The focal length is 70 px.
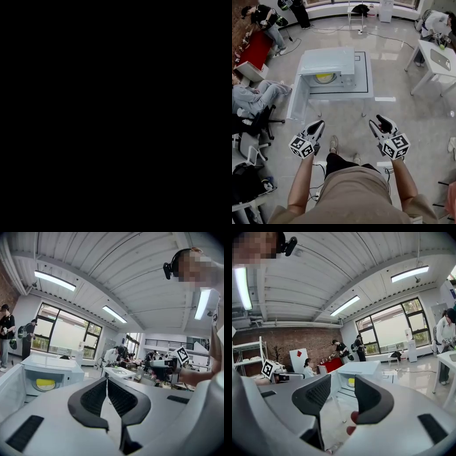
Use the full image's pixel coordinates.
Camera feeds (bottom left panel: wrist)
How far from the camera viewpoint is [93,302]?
7.706ft

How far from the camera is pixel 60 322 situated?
8.661 feet

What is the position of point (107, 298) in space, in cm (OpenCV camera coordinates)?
(-14.0, -156.1, 204.4)

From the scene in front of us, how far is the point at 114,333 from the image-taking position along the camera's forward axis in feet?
15.209

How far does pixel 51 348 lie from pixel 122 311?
11.960ft

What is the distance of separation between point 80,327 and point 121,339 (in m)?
3.086

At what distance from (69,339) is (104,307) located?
2.396 metres

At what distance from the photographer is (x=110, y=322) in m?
4.139

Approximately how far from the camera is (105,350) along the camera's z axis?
3.731m

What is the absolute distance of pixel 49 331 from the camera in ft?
7.542

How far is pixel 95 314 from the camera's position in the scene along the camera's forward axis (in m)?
3.409

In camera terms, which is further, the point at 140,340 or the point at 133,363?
the point at 140,340

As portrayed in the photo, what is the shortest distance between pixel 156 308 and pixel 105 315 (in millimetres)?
2325

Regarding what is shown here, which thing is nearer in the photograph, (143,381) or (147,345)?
(143,381)

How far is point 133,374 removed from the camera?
1.682m

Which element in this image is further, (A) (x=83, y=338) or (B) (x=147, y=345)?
(B) (x=147, y=345)

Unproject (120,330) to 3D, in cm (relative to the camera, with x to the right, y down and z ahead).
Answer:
(58.1, -98.2, 466.0)
